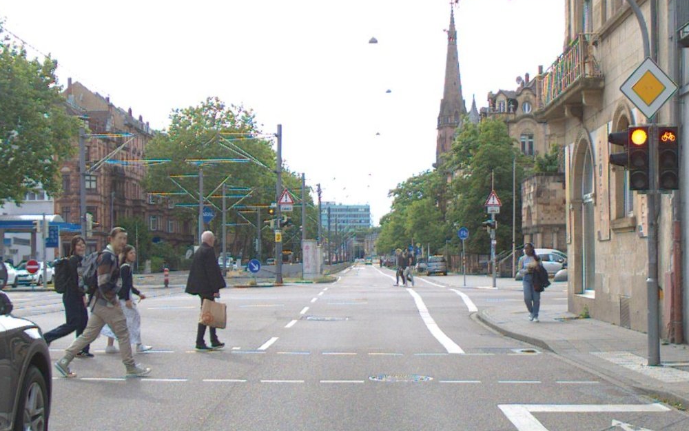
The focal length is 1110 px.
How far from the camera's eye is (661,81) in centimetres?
1486

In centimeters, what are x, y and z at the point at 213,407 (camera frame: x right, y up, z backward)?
(-125, -176, -1068)

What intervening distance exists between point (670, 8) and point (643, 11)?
5.13ft

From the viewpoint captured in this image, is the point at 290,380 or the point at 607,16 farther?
the point at 607,16

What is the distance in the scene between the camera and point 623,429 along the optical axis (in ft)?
30.4

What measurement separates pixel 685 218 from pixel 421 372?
5.98m

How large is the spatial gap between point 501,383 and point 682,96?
711 cm

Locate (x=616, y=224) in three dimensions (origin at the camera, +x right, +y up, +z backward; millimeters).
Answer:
(5233, -162, -21229)

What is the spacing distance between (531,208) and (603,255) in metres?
56.2

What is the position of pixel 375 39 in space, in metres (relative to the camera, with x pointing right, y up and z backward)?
(1.20, 6.29, -42.11)

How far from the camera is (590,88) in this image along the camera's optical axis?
74.1 ft

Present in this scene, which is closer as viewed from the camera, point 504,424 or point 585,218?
point 504,424

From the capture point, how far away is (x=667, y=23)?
17.8 meters

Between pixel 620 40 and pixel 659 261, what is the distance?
467cm

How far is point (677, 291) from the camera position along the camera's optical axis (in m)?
17.4

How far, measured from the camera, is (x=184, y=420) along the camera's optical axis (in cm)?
984

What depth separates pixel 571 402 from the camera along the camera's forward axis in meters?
11.0

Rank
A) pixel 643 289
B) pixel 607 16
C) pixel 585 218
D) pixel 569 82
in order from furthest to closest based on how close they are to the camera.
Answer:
pixel 585 218, pixel 569 82, pixel 607 16, pixel 643 289

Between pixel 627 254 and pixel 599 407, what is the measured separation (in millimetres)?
10391

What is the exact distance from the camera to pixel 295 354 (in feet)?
54.6

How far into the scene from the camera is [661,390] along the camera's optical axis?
37.9 ft

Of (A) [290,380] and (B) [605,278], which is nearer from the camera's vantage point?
(A) [290,380]

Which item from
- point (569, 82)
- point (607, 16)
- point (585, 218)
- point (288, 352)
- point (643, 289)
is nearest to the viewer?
point (288, 352)
